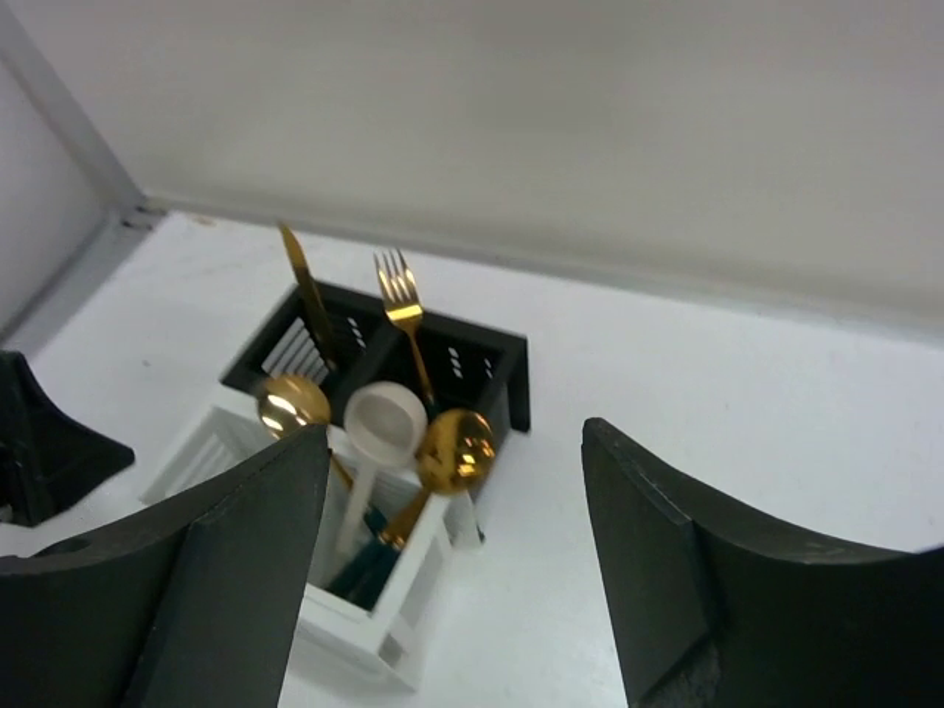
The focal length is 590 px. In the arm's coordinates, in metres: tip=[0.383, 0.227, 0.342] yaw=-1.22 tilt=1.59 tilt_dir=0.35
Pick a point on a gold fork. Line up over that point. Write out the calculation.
Gold fork: at (398, 283)
Spot straight below the gripper: (517, 691)
Error right in the picture ≈ -0.062 m
Error up in the picture ≈ 0.223 m
Picture right, in the arm's axes = (cos(yaw), sin(yaw)) = (cos(-1.22), sin(-1.22)) = (0.344, -0.939)
Picture up, in the arm's axes = (-sin(yaw), cos(yaw)) = (0.939, 0.344)
Move = error right · picture right + error up · picture up = -0.062 · (0.344, -0.939) + 0.223 · (0.939, 0.344) = (0.188, 0.135) m
Target = tip + move = (0.383, 0.227) + (0.188, 0.135) = (0.571, 0.362) m
Length of the move = √(0.188² + 0.135²) = 0.231 m
Lined up already (within 0.02 m)? 0.231 ≥ 0.02, so no
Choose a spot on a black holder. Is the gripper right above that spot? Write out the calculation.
Black holder: at (477, 365)
Spot straight below the gripper: (517, 691)
Error right in the picture ≈ -0.013 m
Error up in the picture ≈ 0.188 m
Picture right, in the arm's axes = (cos(yaw), sin(yaw)) = (cos(-1.22), sin(-1.22)) = (0.344, -0.939)
Picture up, in the arm's axes = (-sin(yaw), cos(yaw)) = (0.939, 0.344)
Move = error right · picture right + error up · picture up = -0.013 · (0.344, -0.939) + 0.188 · (0.939, 0.344) = (0.172, 0.077) m
Target = tip + move = (0.383, 0.227) + (0.172, 0.077) = (0.555, 0.304) m
Length of the move = √(0.172² + 0.077²) = 0.188 m
Lined up (within 0.02 m)? 0.188 ≥ 0.02, so no
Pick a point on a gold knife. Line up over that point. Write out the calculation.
Gold knife: at (316, 316)
Spot straight below the gripper: (517, 691)
Error right in the picture ≈ -0.130 m
Error up in the picture ≈ 0.226 m
Picture right, in the arm's axes = (cos(yaw), sin(yaw)) = (cos(-1.22), sin(-1.22)) = (0.344, -0.939)
Picture up, in the arm's axes = (-sin(yaw), cos(yaw)) = (0.939, 0.344)
Move = error right · picture right + error up · picture up = -0.130 · (0.344, -0.939) + 0.226 · (0.939, 0.344) = (0.167, 0.200) m
Target = tip + move = (0.383, 0.227) + (0.167, 0.200) = (0.550, 0.427) m
Length of the move = √(0.167² + 0.200²) = 0.261 m
Lined up already (within 0.02 m)? 0.261 ≥ 0.02, so no
